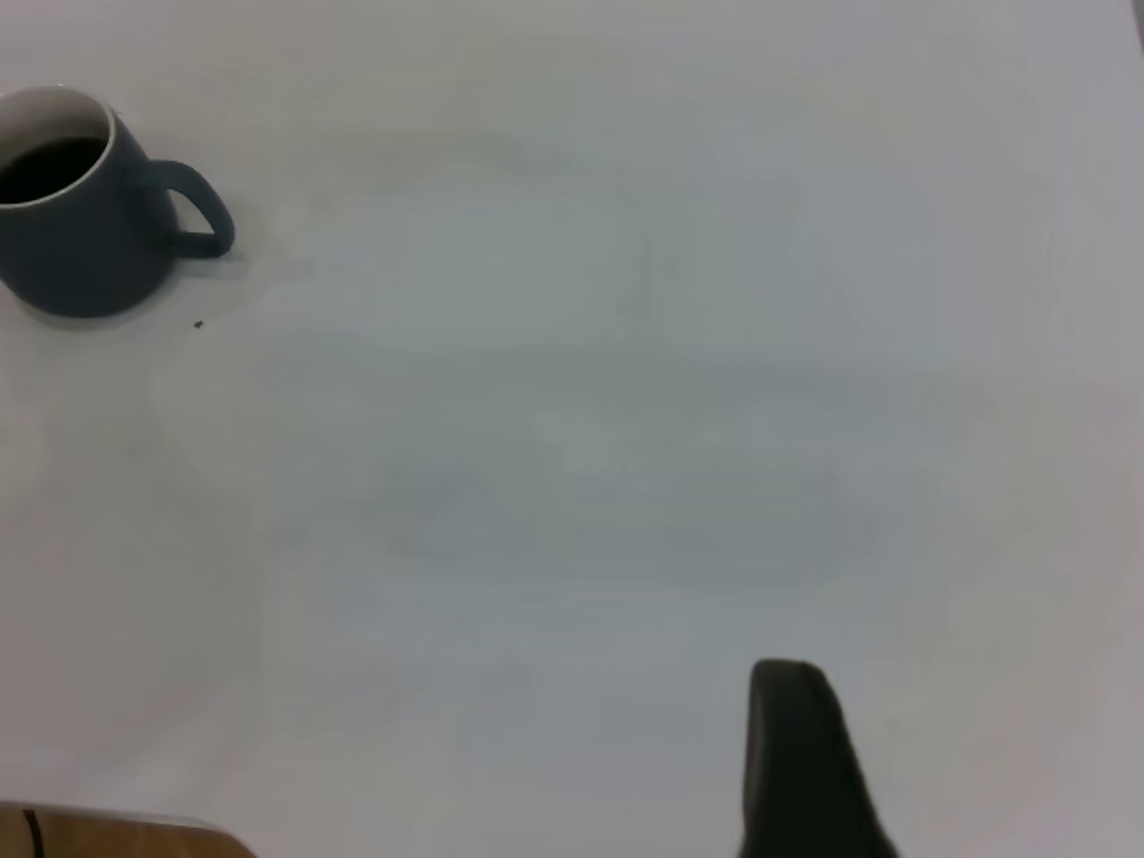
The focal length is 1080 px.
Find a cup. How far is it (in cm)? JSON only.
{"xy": [74, 224], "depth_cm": 51.0}
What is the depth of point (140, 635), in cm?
48.5
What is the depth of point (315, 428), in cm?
53.9
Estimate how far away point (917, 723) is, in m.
0.468
